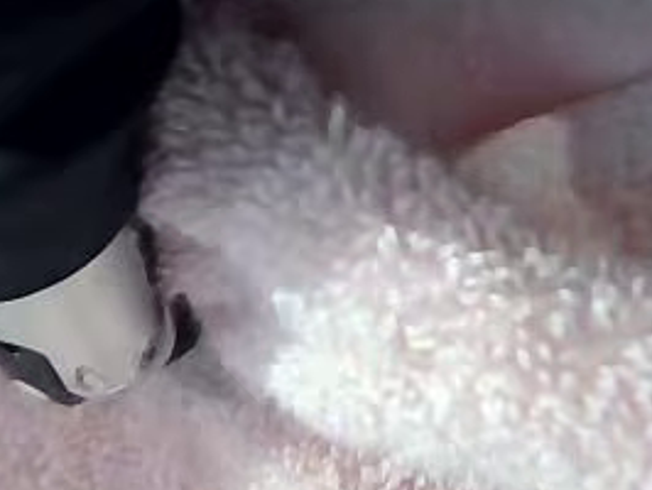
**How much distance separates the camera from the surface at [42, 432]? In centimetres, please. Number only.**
12.2

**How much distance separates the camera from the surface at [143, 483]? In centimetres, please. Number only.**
12.4

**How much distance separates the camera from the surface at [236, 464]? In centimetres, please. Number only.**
12.2

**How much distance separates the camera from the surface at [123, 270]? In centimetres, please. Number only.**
8.3

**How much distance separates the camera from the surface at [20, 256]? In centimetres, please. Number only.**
7.2

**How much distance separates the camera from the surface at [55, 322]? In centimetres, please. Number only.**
8.1

